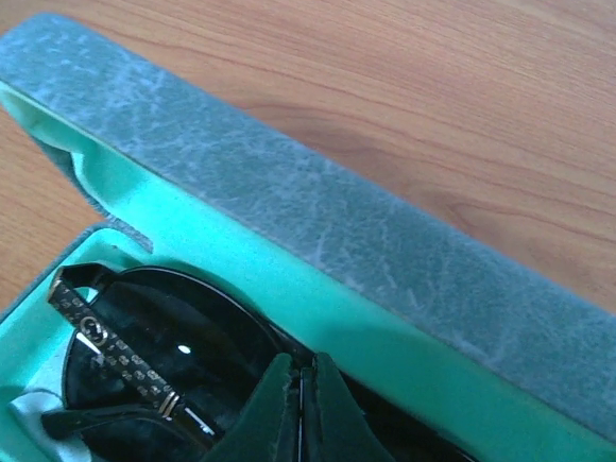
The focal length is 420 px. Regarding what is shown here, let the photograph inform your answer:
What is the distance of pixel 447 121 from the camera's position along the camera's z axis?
0.599ft

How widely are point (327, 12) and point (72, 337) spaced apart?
18.2 centimetres

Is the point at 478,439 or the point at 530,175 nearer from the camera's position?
the point at 478,439

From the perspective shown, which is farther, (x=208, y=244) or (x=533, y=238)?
(x=533, y=238)

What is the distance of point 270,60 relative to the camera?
186mm

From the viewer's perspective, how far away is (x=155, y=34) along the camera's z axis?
0.185 m

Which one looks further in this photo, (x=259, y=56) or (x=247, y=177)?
(x=259, y=56)

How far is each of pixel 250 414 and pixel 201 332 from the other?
0.043 m

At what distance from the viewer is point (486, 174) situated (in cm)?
17.3

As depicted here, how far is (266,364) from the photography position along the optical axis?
10.5 cm

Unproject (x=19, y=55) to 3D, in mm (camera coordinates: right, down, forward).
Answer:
(-46, -28, 65)

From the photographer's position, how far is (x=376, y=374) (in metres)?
0.101

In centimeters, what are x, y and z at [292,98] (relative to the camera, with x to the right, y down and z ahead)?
(-0.7, -5.7, 17.8)

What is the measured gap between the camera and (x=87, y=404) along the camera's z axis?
0.106 m

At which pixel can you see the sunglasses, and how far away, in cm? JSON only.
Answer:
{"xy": [170, 375], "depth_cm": 9.7}

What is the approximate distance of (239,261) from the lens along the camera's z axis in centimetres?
10.5

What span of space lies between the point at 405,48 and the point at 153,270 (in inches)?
6.27

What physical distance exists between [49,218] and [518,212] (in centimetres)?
17.6
